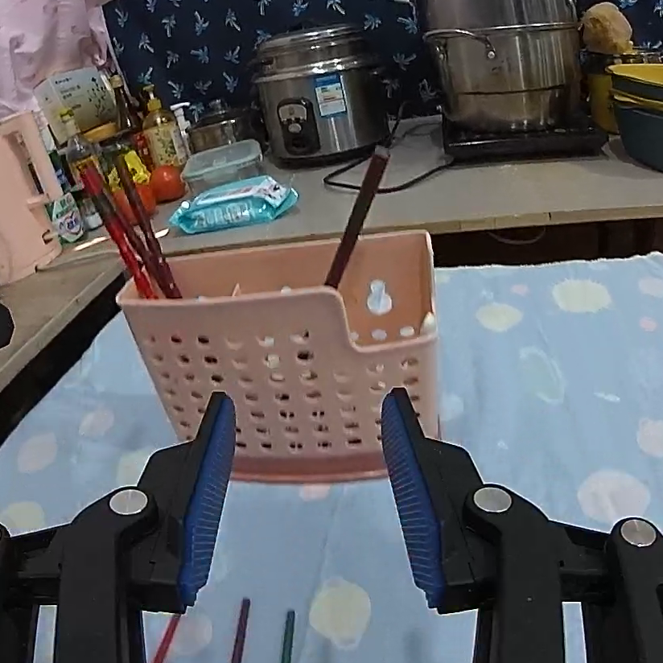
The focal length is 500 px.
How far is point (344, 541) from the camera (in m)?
0.271
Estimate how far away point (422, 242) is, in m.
0.295
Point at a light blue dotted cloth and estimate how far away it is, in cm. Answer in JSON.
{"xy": [610, 390], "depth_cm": 32.3}
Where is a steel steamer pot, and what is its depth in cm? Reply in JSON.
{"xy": [494, 2], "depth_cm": 63.1}
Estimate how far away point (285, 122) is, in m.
0.896
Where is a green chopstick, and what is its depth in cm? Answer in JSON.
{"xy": [288, 634], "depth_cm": 22.2}
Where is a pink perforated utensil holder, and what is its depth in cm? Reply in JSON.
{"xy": [306, 358], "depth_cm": 27.9}
